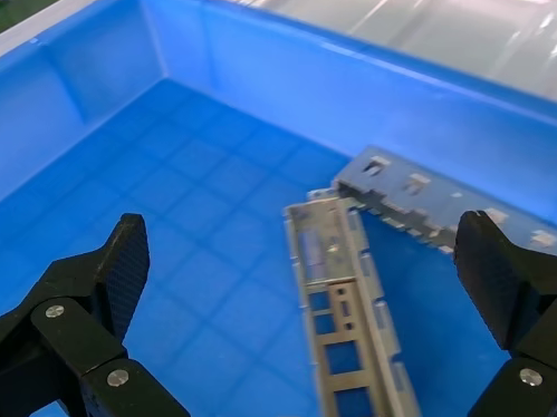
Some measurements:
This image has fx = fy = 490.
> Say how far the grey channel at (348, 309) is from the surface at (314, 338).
2.6 centimetres
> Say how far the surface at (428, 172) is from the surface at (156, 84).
20.5 centimetres
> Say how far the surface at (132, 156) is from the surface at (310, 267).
14.4 centimetres
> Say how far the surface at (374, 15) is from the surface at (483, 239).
30.5 centimetres
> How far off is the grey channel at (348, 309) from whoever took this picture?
21.8 centimetres
